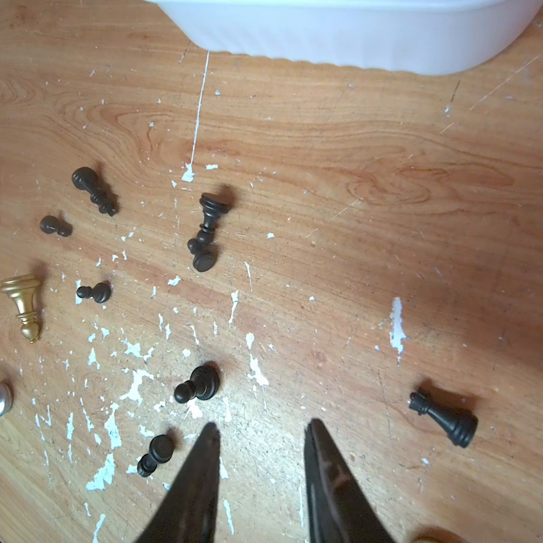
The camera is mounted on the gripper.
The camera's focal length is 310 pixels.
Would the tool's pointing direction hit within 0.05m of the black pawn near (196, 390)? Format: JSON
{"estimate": false}
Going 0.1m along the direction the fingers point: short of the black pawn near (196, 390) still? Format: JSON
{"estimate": false}
